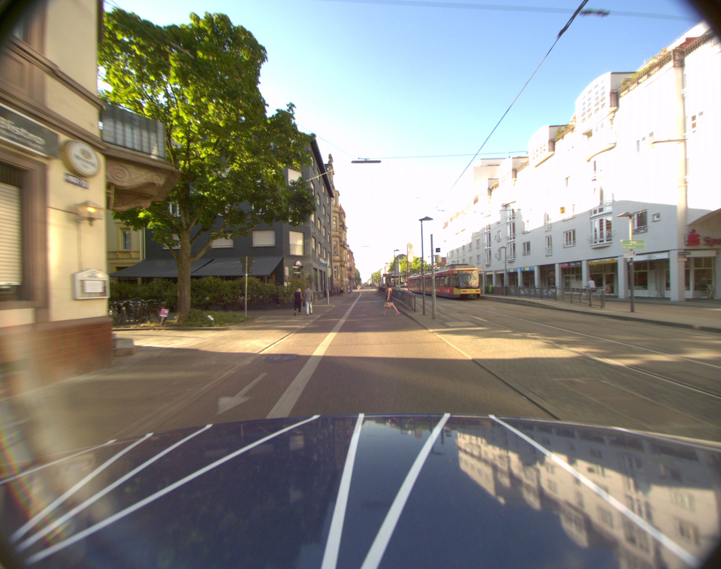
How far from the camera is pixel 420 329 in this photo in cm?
905

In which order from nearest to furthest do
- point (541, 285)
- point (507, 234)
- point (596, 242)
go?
point (596, 242) < point (541, 285) < point (507, 234)

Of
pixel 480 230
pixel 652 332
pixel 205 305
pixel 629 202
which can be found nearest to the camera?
pixel 652 332

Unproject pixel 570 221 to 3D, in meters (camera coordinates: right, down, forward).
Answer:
(20.65, -6.57, 25.03)

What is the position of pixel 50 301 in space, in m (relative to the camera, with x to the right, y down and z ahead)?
(-5.00, 0.22, 4.07)

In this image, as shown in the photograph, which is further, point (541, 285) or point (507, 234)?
point (507, 234)

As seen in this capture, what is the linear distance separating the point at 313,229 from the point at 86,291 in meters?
21.3

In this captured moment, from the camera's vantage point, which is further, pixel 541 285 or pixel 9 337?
pixel 541 285

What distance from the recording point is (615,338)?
24.0 ft

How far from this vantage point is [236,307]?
17.6m

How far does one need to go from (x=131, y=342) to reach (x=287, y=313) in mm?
8439

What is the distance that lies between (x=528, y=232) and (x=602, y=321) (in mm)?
24997

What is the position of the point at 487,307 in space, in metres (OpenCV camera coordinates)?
(8.58, 1.35, 17.30)

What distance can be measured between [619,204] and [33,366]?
103 ft

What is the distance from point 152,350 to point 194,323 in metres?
3.48

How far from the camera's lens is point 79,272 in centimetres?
447

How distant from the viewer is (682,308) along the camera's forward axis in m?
14.3

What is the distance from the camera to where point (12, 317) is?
11.9 feet

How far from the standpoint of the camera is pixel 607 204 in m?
21.0

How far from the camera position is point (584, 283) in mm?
23646

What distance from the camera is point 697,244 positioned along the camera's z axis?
54.1 ft

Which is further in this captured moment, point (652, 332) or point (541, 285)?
point (541, 285)

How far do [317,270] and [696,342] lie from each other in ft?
79.4
